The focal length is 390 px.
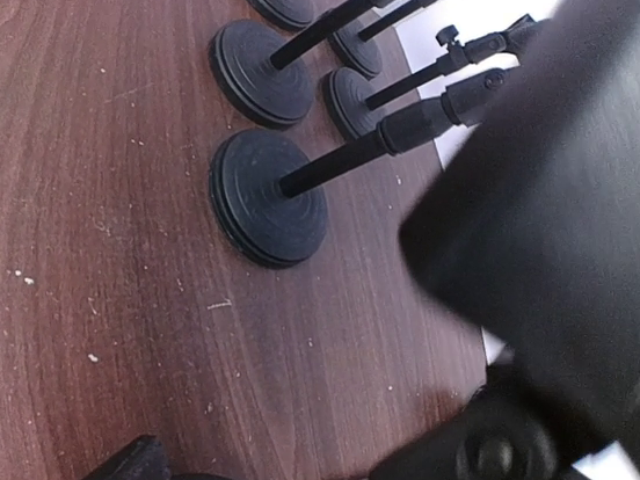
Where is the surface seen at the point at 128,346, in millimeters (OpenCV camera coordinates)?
(-102, 56, 187)

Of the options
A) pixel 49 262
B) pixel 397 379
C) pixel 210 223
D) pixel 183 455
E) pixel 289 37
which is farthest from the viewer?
pixel 289 37

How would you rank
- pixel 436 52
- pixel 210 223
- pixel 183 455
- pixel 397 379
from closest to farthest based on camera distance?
pixel 183 455 → pixel 210 223 → pixel 397 379 → pixel 436 52

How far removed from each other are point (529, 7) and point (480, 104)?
0.574 m

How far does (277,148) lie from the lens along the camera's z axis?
0.971 feet

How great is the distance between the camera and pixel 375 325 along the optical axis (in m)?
0.357

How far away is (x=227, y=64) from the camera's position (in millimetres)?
286

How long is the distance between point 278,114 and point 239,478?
27.3 centimetres

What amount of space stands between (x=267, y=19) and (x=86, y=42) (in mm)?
211

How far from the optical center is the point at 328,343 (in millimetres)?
303

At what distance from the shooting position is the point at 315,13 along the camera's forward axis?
45.6 centimetres

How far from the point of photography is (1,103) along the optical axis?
0.159 meters

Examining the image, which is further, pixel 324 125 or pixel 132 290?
pixel 324 125

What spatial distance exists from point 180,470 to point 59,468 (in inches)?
2.71

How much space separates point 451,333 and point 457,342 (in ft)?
0.074

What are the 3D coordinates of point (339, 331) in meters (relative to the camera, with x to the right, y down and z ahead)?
(0.016, 0.075, 0.318)

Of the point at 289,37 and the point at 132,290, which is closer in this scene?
the point at 132,290

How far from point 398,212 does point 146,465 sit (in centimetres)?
40.6

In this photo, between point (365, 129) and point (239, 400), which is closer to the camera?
point (239, 400)

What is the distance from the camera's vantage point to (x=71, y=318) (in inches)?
6.61

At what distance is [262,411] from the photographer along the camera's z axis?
23.9 cm

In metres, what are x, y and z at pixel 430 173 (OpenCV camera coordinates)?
(0.167, -0.102, 0.576)

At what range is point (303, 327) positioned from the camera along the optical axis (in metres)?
0.289
